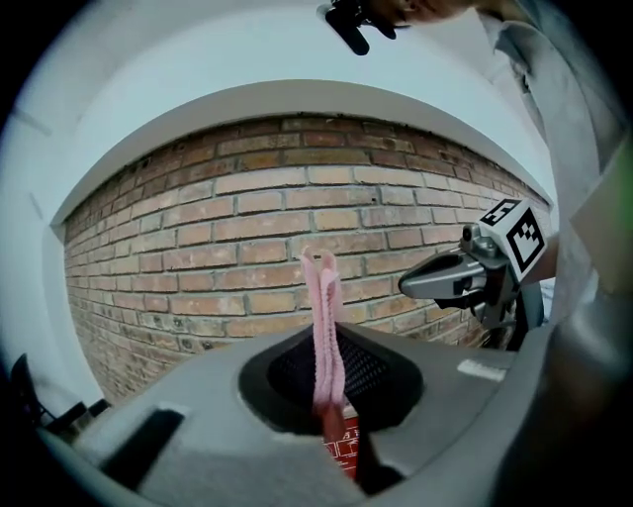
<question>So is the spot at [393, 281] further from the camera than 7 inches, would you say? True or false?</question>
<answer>true</answer>
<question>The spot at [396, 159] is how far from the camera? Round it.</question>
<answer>0.38 meters</answer>
